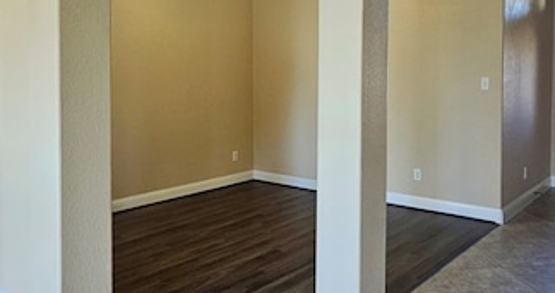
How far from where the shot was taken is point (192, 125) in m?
6.33

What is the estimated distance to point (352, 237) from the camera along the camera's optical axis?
2.95 metres

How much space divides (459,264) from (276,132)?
3253mm

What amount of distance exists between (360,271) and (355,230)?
22cm

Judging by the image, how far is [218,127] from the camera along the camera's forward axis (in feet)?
21.9

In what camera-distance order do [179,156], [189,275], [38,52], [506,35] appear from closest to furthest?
[38,52] < [189,275] < [506,35] < [179,156]

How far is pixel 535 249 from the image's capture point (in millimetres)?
4562

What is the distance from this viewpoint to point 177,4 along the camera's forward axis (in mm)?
5973

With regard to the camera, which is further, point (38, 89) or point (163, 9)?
point (163, 9)

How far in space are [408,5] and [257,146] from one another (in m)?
2.67

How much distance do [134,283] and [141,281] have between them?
0.16 ft

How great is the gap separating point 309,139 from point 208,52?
163 cm

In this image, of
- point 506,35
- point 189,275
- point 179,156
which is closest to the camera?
point 189,275

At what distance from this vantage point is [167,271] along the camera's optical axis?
4003 millimetres

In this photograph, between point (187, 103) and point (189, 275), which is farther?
point (187, 103)

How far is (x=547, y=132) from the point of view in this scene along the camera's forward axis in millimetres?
6604

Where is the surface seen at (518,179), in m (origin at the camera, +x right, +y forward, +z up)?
(2.51, 5.74, -0.32)

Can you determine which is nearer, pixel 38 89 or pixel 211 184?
pixel 38 89

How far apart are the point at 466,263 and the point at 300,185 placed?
9.27 ft

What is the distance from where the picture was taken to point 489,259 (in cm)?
432

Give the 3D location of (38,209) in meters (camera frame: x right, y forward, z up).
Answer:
(-1.25, 2.85, -0.32)

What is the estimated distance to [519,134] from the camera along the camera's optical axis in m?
5.70

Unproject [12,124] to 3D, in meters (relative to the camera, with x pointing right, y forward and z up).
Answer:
(-1.52, 3.08, 0.13)
